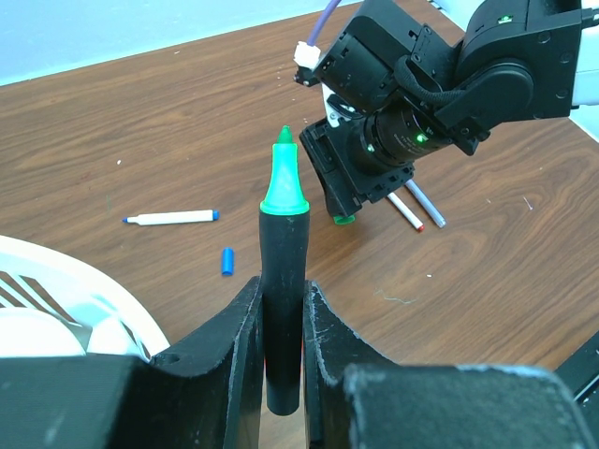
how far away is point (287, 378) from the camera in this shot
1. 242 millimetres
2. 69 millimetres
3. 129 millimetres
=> 3
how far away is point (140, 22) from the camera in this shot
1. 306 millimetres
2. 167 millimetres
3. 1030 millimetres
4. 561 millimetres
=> 4
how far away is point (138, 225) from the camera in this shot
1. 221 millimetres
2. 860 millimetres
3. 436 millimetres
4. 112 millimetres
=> 3
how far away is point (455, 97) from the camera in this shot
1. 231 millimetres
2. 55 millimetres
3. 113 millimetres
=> 1
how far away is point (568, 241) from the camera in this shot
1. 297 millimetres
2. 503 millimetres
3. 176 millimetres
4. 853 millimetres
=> 2
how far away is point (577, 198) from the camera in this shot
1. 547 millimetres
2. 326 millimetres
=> 1
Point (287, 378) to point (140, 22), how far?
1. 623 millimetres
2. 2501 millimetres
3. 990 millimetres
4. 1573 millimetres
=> 1
